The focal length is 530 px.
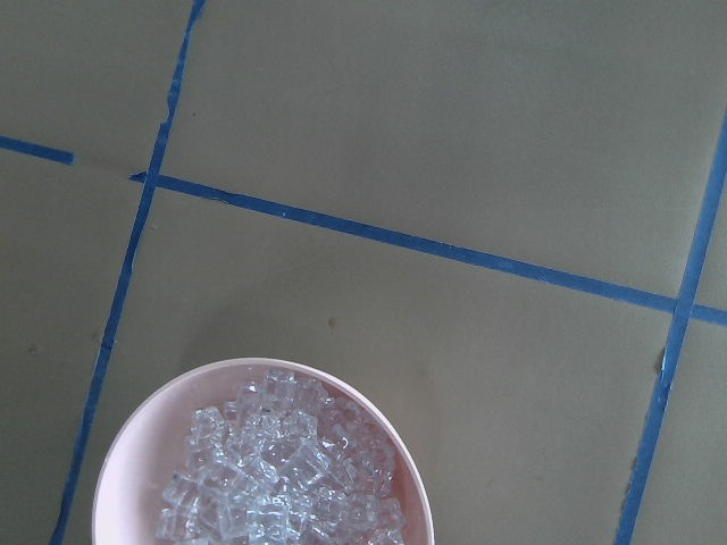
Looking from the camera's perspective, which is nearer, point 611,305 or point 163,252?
point 611,305

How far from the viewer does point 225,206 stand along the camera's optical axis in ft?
1.343

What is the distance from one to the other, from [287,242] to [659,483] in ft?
1.022

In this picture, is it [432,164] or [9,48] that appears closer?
[432,164]

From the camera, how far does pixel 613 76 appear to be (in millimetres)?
371

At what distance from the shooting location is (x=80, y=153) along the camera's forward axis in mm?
429

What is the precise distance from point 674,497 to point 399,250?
25.3cm

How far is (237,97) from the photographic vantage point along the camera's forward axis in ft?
1.350

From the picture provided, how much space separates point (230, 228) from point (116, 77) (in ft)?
0.524

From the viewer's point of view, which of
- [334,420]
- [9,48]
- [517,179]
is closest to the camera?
[334,420]

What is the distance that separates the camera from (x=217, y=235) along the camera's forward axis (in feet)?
1.343

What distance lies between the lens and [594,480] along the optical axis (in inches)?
14.27

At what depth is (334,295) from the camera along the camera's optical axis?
15.52 inches

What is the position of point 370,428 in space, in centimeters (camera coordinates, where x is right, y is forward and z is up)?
(0.4, 34.7, -10.4)

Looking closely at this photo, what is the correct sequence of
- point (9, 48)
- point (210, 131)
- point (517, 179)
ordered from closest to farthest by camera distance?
point (517, 179), point (210, 131), point (9, 48)

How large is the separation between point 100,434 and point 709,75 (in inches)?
20.64

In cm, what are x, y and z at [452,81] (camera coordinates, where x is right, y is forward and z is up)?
(6.5, 38.8, 14.0)

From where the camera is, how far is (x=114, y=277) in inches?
16.55

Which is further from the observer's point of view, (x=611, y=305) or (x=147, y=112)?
(x=147, y=112)

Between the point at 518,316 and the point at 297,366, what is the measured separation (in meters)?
0.167

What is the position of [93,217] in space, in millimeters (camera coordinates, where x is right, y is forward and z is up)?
(-220, 425, 43)

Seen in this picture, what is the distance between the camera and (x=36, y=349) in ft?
1.404

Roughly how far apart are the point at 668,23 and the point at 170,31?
374mm
